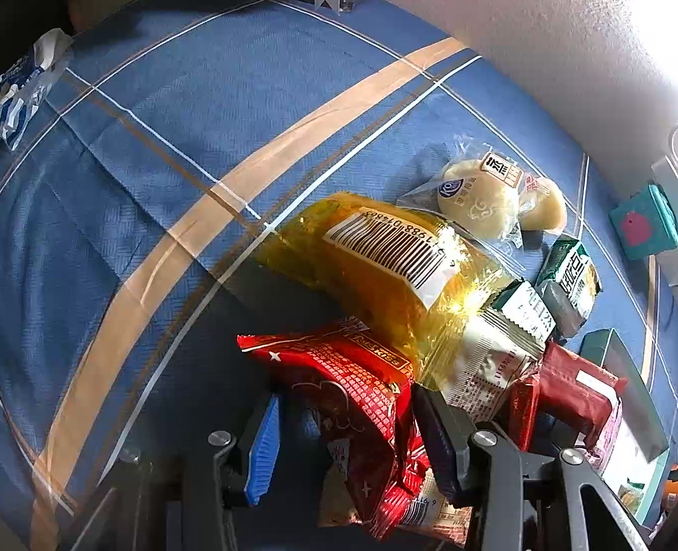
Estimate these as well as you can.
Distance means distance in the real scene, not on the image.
Distance of point (x=556, y=180) relative to point (x=355, y=343)? Tell me briefly.
My estimate is 11.4 inches.
From the viewpoint of this shot, is point (x=598, y=352) under 17 inches away? Write 1 for yes and 0 for no.
1
What is the Euclidean distance between point (x=475, y=409) and point (x=598, y=352)? Tell me briefly.
roughly 5.6 inches
Who's farther from the camera here, point (x=475, y=409) or point (x=184, y=468)? Tell me briefly.
Point (x=475, y=409) lies farther out.
Give me the depth of point (x=543, y=103). Tell me briefly.
Estimated at 11.9 inches.
Checking: how far is point (x=366, y=37) from my camera right now? Tell me briefly.
9.9 inches from the camera.
Distance, point (x=366, y=37) to point (x=543, y=103)? Tell me briefly.
It comes to 9.8 inches.
